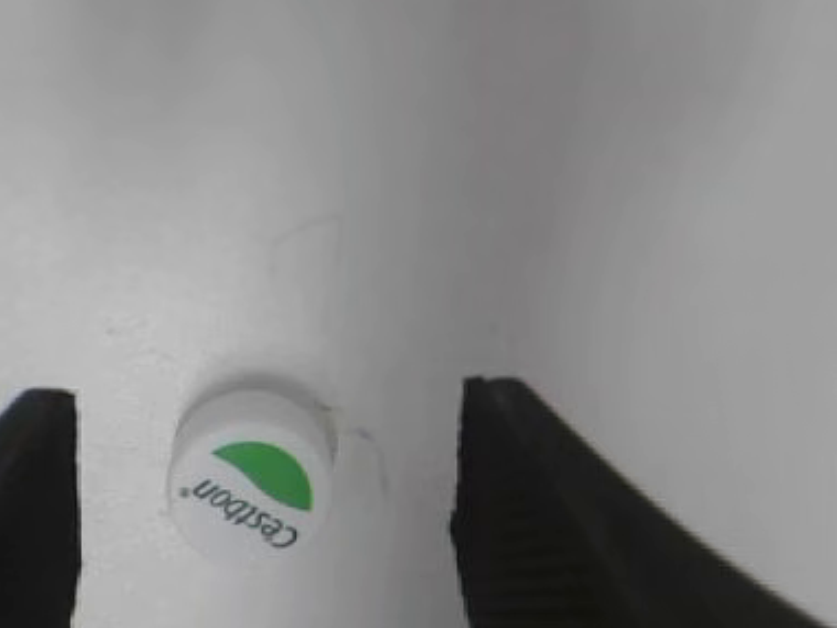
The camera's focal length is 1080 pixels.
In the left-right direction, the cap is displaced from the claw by 0.3 centimeters to the left.
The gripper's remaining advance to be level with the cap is 6.4 centimeters.
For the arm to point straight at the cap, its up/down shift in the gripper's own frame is 5.0 centimeters down.
